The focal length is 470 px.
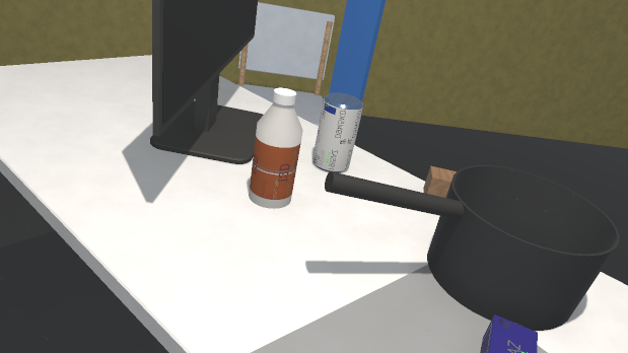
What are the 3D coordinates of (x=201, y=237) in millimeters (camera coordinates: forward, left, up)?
(589, 141, -77)

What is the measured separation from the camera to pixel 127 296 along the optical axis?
0.497 metres

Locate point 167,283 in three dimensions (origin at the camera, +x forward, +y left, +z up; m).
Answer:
(0.510, 0.159, -0.116)

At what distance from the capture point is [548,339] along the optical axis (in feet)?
1.744

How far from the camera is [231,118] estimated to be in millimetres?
913

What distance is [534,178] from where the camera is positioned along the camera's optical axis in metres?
0.651

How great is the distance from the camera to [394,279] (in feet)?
1.905

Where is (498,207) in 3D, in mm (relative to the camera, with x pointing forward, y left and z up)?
(682, -270, -45)

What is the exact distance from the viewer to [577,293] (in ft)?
1.713

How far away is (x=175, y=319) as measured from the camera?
468 millimetres

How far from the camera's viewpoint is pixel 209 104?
0.816m

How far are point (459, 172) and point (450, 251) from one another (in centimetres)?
11.1

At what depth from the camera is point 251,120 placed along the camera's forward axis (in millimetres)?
920

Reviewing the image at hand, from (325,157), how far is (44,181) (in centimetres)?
41.2

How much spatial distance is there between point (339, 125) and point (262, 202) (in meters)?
0.188
